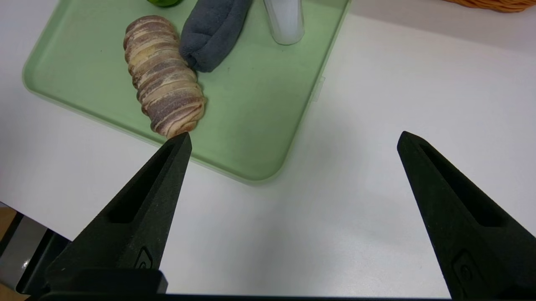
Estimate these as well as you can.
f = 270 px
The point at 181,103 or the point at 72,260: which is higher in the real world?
The point at 72,260.
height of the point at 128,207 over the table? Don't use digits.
Twenty-one centimetres.
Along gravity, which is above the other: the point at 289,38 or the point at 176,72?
The point at 176,72.
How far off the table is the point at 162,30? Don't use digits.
Four centimetres.
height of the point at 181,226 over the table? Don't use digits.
Zero centimetres.
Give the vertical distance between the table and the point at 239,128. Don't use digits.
Zero centimetres.
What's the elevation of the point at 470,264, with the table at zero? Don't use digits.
Twenty centimetres.
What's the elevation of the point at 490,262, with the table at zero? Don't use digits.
Twenty-one centimetres.
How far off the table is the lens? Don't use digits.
Twenty-nine centimetres.
